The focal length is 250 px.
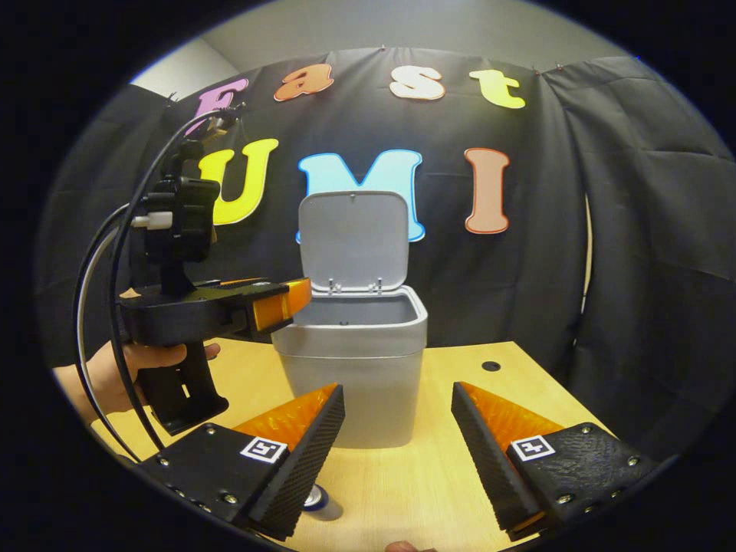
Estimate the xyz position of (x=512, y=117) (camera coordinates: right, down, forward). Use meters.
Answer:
(0.456, -0.619, 0.546)

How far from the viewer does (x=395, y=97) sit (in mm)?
573

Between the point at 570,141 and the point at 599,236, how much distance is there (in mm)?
389

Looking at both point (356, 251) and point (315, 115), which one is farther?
point (315, 115)

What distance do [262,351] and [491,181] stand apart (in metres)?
0.909

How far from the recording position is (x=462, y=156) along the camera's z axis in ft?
1.934

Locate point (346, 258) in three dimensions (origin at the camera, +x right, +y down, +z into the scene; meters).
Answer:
(-0.040, -0.035, 0.439)

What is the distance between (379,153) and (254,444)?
0.710m

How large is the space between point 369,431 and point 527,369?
480 mm

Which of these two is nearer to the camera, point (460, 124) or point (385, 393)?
point (385, 393)

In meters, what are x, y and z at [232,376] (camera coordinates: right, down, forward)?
(-0.375, 0.295, 0.534)

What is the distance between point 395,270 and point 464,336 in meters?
0.448

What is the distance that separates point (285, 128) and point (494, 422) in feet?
2.837

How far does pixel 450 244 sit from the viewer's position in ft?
2.154

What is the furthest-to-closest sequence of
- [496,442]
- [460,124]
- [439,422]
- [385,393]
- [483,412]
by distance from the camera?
[460,124]
[439,422]
[385,393]
[483,412]
[496,442]

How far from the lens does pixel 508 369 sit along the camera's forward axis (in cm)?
53.8

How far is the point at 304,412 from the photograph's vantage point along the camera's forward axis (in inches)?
4.22

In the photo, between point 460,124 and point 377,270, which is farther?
point 460,124

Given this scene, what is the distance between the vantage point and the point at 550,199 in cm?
57.2

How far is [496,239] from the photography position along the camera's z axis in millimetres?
654

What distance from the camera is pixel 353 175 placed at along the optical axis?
0.613m

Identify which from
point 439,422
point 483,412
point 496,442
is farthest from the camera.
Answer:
point 439,422

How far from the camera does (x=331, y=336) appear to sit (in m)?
0.269
